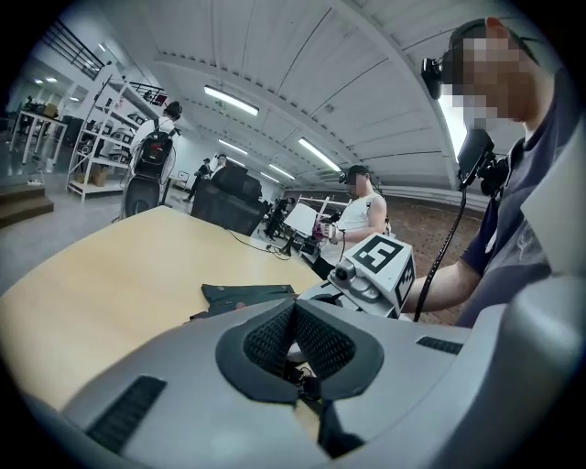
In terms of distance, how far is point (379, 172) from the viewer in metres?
3.050

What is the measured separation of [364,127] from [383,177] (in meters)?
1.651

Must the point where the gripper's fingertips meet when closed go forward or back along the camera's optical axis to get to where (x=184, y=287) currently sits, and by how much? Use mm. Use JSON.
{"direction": "forward", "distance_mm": 166}

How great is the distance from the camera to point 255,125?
331.8 centimetres

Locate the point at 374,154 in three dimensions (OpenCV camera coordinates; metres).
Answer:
(1.748, -1.709, 2.536)

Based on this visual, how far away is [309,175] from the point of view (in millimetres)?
4957

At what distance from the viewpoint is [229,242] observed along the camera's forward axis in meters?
0.698

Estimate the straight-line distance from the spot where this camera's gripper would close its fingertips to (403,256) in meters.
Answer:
0.113

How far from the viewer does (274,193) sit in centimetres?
530.5

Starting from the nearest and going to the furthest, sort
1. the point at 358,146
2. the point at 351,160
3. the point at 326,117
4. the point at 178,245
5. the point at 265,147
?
the point at 178,245 < the point at 326,117 < the point at 358,146 < the point at 351,160 < the point at 265,147

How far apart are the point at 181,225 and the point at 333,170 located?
4455 mm

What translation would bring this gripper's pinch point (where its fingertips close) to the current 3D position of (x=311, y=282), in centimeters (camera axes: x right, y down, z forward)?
(8.7, 21.1, 59.4)

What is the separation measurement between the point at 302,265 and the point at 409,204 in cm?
320.8

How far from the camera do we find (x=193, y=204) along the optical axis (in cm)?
83.4

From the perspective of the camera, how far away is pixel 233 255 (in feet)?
1.914

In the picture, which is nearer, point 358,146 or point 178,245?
point 178,245

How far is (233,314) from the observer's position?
8.0 cm

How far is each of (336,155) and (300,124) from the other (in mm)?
1258

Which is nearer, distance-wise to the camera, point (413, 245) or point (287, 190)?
point (413, 245)

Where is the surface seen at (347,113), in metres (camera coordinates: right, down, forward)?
(0.910, -2.028, 1.826)

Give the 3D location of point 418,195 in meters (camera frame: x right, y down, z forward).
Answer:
(2.615, -0.777, 2.262)

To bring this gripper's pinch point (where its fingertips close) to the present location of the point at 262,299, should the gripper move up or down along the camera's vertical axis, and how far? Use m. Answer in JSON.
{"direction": "down", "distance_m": 0.138}

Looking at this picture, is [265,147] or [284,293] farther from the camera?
[265,147]

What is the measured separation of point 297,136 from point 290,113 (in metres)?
1.023

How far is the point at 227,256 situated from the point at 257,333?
1.803 feet

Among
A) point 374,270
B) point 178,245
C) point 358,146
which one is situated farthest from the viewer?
point 358,146

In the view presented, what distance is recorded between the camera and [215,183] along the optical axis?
0.870 metres
